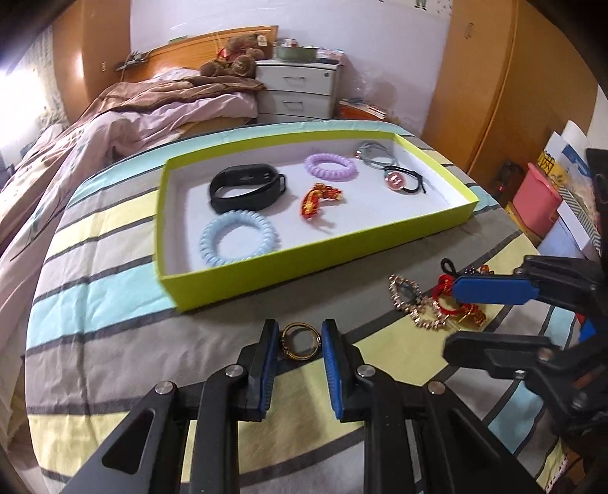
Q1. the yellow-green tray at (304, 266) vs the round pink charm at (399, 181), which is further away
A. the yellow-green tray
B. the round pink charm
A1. B

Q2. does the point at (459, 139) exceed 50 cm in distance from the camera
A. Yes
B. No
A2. A

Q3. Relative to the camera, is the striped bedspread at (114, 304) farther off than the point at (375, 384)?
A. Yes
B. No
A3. A

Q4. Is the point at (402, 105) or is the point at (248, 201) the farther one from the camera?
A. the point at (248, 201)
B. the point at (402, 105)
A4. B

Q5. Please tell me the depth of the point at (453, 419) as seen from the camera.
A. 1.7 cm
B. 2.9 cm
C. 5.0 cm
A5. C

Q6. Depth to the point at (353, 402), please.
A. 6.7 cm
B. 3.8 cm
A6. A

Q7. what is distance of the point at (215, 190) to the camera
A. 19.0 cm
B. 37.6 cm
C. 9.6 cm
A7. A

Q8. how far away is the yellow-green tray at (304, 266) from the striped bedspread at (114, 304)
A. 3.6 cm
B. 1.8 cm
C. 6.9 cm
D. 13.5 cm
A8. D

